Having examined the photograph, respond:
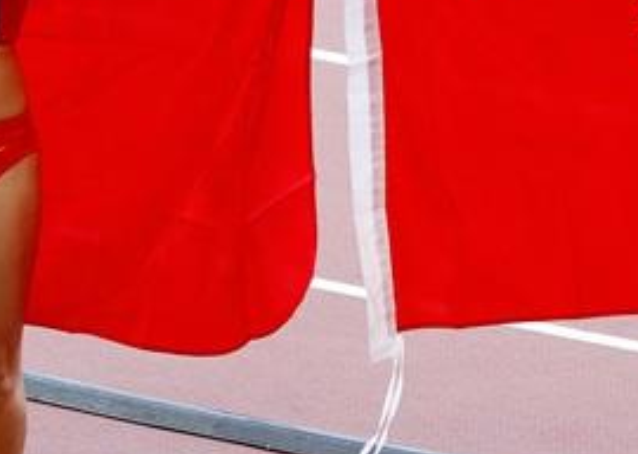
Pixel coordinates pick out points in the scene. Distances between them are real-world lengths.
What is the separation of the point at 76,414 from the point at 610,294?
228cm

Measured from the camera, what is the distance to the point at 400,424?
743 inches

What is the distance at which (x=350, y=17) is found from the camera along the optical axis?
16.5m

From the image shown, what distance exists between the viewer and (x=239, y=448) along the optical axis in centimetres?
1851

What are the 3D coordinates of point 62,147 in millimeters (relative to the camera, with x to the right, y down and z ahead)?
(-663, -205, 17066)

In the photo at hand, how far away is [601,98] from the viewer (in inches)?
665

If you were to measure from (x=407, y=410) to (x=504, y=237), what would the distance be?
216 cm

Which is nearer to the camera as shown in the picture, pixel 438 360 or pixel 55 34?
pixel 55 34

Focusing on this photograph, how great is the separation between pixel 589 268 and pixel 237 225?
96 cm

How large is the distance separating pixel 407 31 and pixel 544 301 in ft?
3.00

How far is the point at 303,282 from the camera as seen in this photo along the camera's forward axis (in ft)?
55.5

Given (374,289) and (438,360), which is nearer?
(374,289)

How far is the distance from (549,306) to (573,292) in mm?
86

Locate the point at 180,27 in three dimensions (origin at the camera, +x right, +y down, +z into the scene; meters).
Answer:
(-0.35, -0.51, 16.73)

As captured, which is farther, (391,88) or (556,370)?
(556,370)

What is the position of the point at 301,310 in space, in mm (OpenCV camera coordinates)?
(-55, 261, 20540)

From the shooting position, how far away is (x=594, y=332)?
20316 millimetres

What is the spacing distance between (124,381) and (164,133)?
2.53 m

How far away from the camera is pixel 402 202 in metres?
16.9

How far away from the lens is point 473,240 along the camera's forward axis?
16.9 m

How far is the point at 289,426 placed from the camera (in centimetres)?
1876
